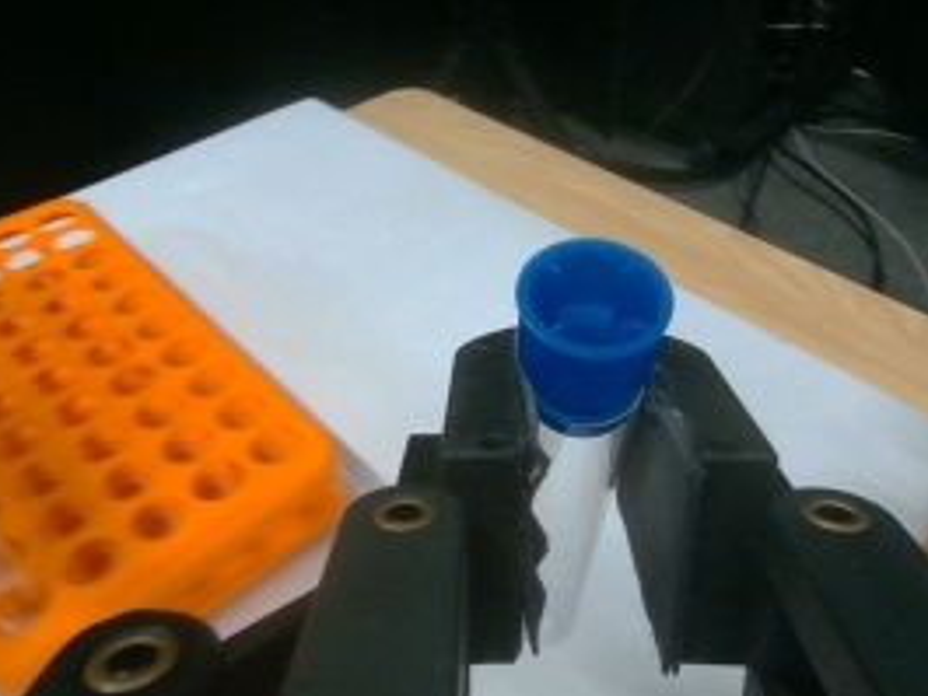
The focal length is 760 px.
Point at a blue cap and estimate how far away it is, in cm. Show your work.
Pixel: (597, 299)
Edge pixels: (593, 239), (593, 431)
Apparent size = 431 - 239 = 192 px
Real size ≈ 2.0 cm
Depth = focal length · real size / apparent size = 760 · 2.0 / 192 = 7.9 cm
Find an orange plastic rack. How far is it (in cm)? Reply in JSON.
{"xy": [19, 348], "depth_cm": 31.0}
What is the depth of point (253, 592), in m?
0.281
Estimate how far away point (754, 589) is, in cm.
7.5
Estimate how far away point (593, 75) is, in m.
1.506
